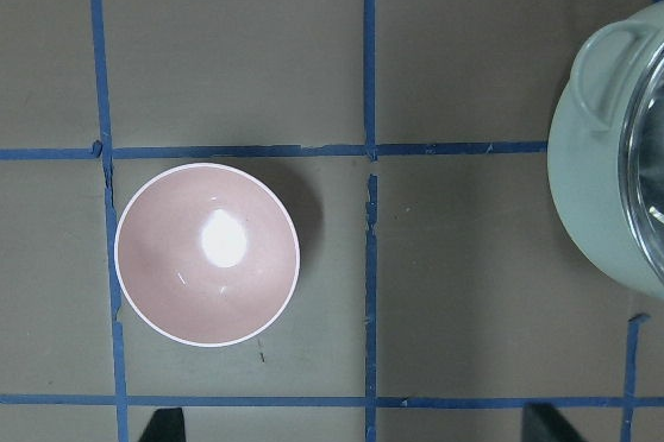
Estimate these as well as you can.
To be in the horizontal centre of the wrist-camera image, the lid at (651, 162) would need to be nudged to the left.
direction to move the pink bowl at (206, 239) to reach the lid at (651, 162), left or right: right
Which way the pot at (616, 134) moves to reach the pink bowl at (206, 239), left or right in the image: left.
